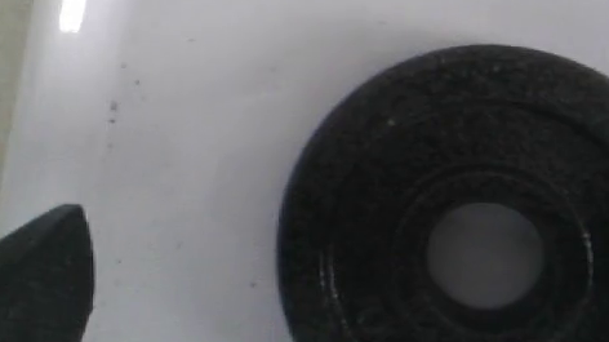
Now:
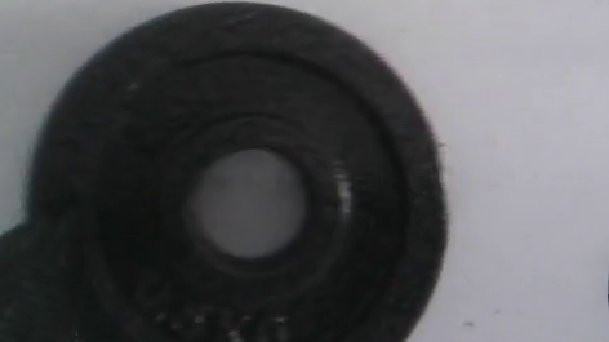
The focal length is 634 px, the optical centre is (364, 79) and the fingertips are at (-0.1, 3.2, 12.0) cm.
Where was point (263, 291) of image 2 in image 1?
out of view
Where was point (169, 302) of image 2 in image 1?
[388, 336]
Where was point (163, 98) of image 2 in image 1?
[416, 137]
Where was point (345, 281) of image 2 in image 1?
out of view
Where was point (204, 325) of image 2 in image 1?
out of view
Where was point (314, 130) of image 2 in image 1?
[566, 195]
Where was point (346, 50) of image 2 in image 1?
out of view
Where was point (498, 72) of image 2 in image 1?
out of view
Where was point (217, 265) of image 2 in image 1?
[437, 314]
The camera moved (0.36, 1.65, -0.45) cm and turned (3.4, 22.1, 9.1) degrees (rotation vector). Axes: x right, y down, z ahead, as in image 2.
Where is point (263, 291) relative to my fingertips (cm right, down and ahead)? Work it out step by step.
In image 1: out of view, so can't triangulate
Depth: about 13.7 cm
Right of the camera = (x - centre x) * depth / focal length = (263 - 364) * 13.7 / 634 = -2.2 cm
Down from the camera = (y - centre y) * depth / focal length = (291 - 79) * 13.7 / 634 = 4.6 cm
From the fingertips = (right, down, depth) - fingertips = (-2.2, 4.6, 13.7) - (-0.1, 3.2, 12.0) = (-2.1, 1.4, 1.7) cm
Between the fingers? no
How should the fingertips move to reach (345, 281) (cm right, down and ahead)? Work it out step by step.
In image 1: out of view, so can't triangulate
Depth: about 14.1 cm
Right of the camera = (x - centre x) * depth / focal length = (345 - 364) * 14.1 / 634 = -0.4 cm
Down from the camera = (y - centre y) * depth / focal length = (281 - 79) * 14.1 / 634 = 4.5 cm
From the fingertips = (right, down, depth) - fingertips = (-0.4, 4.5, 14.1) - (-0.1, 3.2, 12.0) = (-0.3, 1.3, 2.1) cm
Between the fingers? no
